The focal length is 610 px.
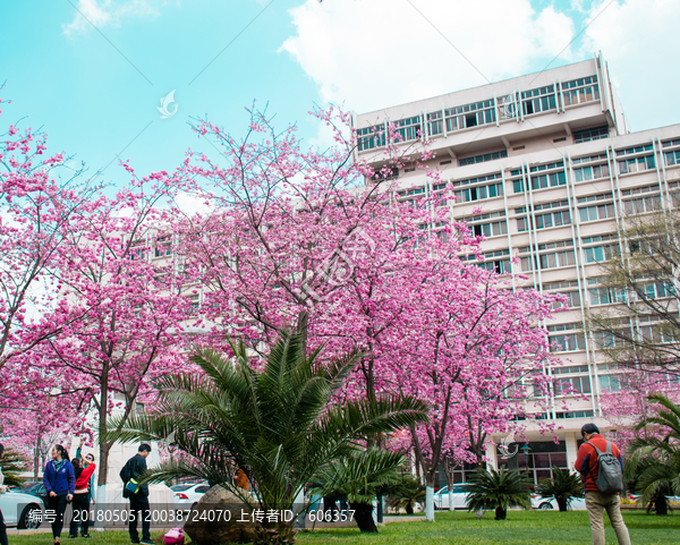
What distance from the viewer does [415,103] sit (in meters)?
56.9

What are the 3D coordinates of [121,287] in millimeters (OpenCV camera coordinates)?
(-5939, 401, 16500)

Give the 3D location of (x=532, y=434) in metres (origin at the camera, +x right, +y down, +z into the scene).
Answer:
(14.33, 12.09, 45.22)

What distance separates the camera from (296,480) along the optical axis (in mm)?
8625

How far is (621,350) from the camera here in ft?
73.4

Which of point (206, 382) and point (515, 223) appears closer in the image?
point (206, 382)

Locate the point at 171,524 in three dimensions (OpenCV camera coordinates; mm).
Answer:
(-3987, 5960, 14359)

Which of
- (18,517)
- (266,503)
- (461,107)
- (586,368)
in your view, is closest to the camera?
(266,503)

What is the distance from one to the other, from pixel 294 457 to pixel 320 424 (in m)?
0.70

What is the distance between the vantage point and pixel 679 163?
4659 centimetres

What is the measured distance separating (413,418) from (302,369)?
168cm

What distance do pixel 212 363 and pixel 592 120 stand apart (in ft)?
166

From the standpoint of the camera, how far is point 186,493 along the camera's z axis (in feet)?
76.4

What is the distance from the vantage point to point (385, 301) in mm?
15461

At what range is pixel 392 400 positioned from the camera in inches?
335

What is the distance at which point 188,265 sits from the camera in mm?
18016

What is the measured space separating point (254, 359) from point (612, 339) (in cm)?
1738

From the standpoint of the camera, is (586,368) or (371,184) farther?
(586,368)

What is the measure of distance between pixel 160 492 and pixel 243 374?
14623mm

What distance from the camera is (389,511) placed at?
26.8 meters

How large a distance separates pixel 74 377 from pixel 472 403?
13037 mm

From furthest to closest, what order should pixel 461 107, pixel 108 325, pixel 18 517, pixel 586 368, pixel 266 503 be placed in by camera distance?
pixel 461 107
pixel 586 368
pixel 108 325
pixel 18 517
pixel 266 503

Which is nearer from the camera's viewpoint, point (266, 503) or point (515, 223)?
point (266, 503)
